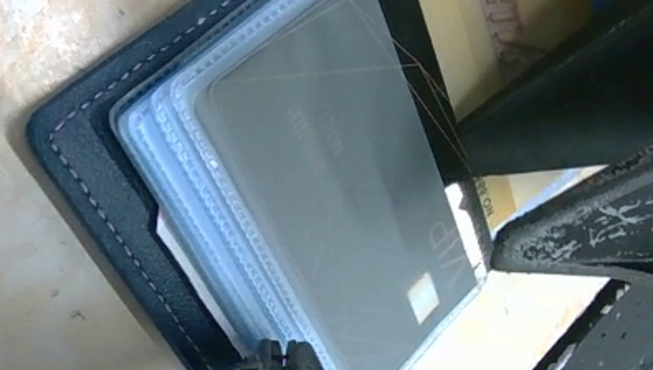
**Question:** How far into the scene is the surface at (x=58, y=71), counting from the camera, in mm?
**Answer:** 120mm.

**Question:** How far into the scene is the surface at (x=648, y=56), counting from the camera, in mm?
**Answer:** 170mm.

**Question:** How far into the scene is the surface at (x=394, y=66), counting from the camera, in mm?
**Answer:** 157mm.

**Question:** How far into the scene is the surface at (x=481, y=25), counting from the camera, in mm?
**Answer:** 176mm.

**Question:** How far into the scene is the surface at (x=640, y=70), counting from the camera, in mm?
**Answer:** 172mm.

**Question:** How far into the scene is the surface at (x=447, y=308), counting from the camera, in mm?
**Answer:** 180mm.

